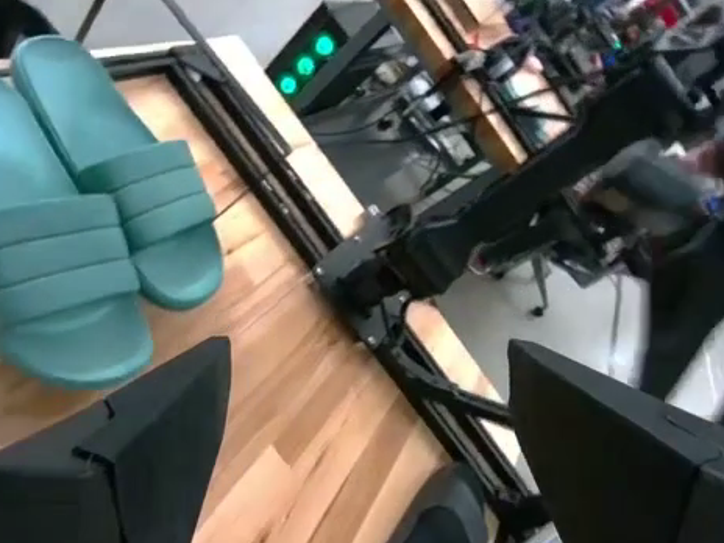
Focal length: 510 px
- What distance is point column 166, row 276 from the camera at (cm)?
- ~40.7 centimetres
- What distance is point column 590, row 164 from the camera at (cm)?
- ~49.8 centimetres
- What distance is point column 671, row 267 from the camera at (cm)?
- ~25.9 centimetres
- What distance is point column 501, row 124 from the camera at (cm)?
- ~160.0 centimetres
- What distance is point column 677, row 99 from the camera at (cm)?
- ~45.3 centimetres
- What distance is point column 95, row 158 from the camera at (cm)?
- ~40.5 centimetres
